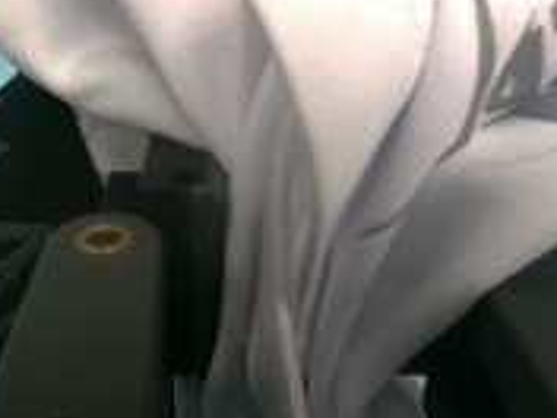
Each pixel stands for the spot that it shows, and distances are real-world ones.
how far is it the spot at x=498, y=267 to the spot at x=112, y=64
Roughly 0.054 meters.
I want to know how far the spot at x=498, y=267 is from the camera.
Roughly 0.074 meters.
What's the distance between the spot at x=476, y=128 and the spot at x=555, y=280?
Roughly 0.018 meters.
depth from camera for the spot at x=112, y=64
Roughly 0.089 meters.
